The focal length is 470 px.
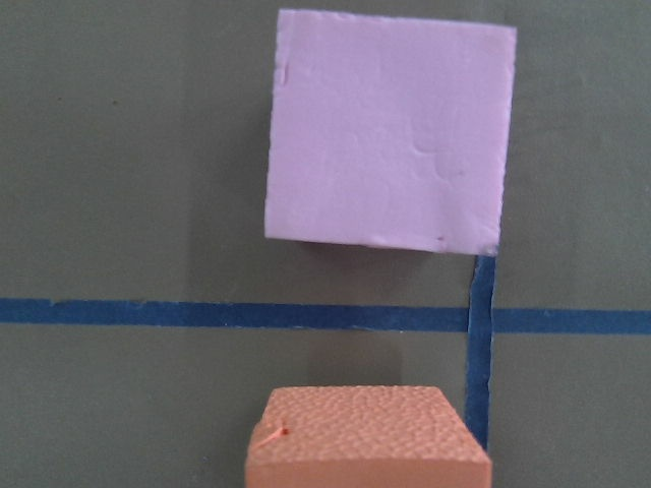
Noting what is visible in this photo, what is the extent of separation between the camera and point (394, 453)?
0.11 m

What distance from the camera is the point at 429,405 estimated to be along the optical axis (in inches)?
5.65

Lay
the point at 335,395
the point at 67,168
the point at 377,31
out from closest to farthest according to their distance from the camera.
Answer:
the point at 377,31, the point at 335,395, the point at 67,168

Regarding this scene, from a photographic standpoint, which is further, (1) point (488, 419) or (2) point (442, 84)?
(1) point (488, 419)

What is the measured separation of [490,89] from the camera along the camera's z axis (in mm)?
123

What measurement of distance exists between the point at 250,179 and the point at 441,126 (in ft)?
0.27

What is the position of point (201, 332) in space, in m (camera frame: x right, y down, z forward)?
(-0.048, 0.034, 0.183)

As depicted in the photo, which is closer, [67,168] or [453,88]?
[453,88]

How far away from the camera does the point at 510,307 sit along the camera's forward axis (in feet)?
0.61

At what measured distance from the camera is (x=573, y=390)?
0.19 m

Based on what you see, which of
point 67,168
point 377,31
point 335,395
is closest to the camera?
point 377,31

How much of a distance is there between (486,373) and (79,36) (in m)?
0.20

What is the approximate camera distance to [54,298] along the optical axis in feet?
0.60

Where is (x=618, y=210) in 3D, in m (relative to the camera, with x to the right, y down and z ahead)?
(0.115, -0.014, 0.185)

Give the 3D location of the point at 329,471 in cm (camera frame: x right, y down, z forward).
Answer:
(0.1, 5.3, 11.1)

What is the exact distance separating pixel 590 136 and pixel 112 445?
0.22 metres

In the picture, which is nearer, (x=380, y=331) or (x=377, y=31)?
(x=377, y=31)

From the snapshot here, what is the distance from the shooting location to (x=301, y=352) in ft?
0.61

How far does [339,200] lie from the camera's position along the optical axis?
124mm

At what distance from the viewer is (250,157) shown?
181 mm

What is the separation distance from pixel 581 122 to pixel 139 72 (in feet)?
0.56

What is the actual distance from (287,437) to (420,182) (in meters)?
0.07

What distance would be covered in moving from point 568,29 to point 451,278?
0.345 feet
